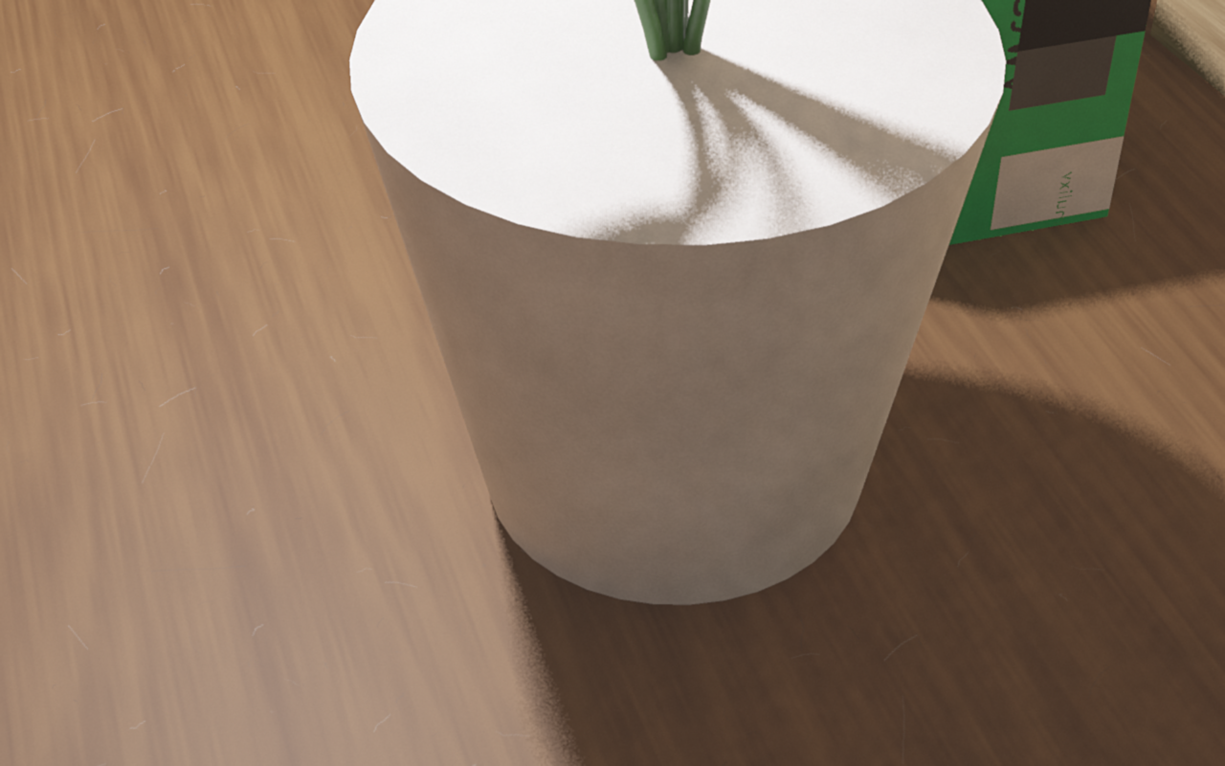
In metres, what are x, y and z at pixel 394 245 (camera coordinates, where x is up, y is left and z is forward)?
(0.042, 0.067, 0.559)

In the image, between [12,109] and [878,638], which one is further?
[12,109]

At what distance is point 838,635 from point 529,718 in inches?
3.07

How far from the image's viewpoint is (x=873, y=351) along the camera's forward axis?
0.398 m

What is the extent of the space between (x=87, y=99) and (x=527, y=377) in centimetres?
29.6

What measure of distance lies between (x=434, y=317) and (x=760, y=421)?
79mm

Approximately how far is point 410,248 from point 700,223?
79 mm

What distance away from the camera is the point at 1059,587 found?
45.1 centimetres

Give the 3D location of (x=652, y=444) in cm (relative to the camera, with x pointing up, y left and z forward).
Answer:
(-1.3, -0.9, 39.8)

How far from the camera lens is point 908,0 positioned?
1.354 ft

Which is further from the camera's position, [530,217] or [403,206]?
[403,206]

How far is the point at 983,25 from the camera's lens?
15.91 inches

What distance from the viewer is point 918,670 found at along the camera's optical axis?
1.420ft

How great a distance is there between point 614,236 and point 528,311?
0.109 feet

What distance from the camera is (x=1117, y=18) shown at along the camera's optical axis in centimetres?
51.2

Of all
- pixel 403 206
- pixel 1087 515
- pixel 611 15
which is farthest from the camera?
pixel 1087 515

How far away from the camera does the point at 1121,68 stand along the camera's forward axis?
524mm

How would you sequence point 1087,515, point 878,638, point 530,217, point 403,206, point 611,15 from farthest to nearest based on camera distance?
point 1087,515 → point 878,638 → point 611,15 → point 403,206 → point 530,217

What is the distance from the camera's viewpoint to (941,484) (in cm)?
47.9

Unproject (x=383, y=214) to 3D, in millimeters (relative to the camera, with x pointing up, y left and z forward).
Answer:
(53, 72, 571)

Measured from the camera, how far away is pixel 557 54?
1.308ft

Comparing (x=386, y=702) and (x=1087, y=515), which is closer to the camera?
(x=386, y=702)

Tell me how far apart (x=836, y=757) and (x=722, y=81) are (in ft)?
0.506
